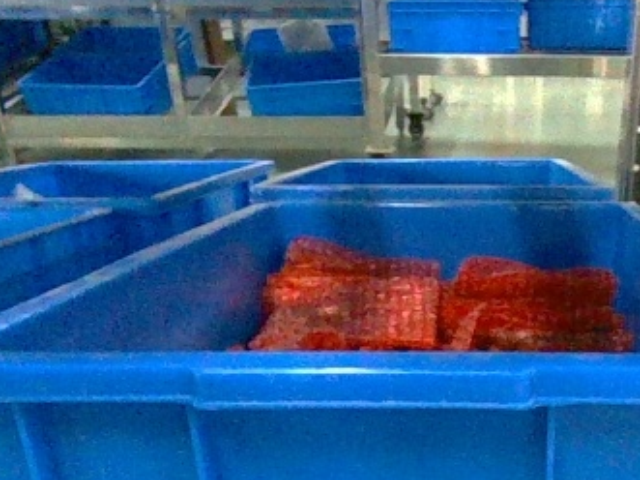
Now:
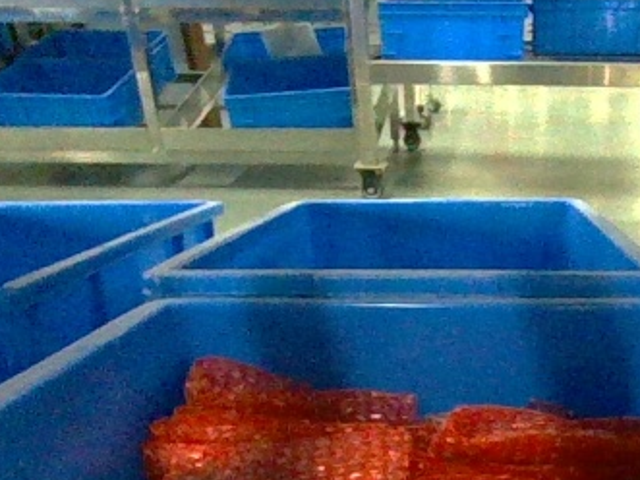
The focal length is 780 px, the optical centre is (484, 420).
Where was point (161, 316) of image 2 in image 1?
[266, 211]
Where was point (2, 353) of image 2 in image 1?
[149, 243]
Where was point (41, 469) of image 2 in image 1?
[219, 278]
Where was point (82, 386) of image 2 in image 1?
[234, 237]
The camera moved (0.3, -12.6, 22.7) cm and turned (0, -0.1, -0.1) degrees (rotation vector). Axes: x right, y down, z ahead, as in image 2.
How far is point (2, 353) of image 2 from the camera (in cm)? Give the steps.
Match in image 1: (149, 243)
Lens distortion: small
Without the rotation = (149, 243) rotated by (0, 0.1, 0.1) degrees = (151, 243)
Shift in x = 151 - 2 = 149 px
Pixels from centre = 151 - 484 = -333 px
Depth = (focal length · move right - pixels from centre · move ahead) / shift = (780 · 0.3 - (-333) · 22.7) / 149 = (234 - (-7559.1)) / 149 = 7793.1 / 149 = 52.3 cm
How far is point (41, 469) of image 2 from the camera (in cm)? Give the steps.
Match in image 1: (219, 278)
Lens distortion: small
Without the rotation = (219, 278) rotated by (0, 0.1, 0.1) degrees = (221, 278)
Shift in y = 278 - 469 = -191 px
Pixels from centre = 278 - 420 = -142 px
Depth = (focal length · move down - pixels from centre · move ahead) / shift = (780 · (-12.6) - (-142) · 22.7) / (-191) = (-9828 - (-3223.4)) / (-191) = -6604.6 / (-191) = 34.6 cm
